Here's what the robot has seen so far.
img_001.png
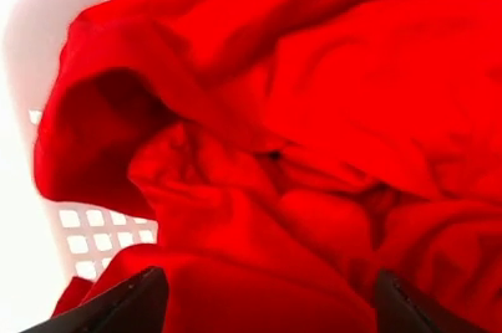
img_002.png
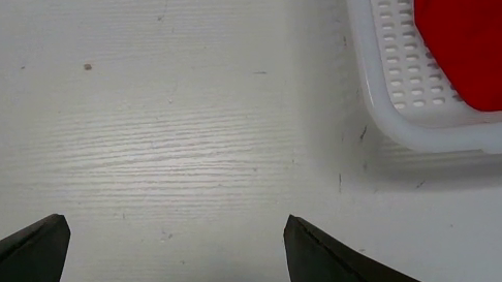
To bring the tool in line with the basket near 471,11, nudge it right.
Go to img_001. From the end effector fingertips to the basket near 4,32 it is 12.9 cm.
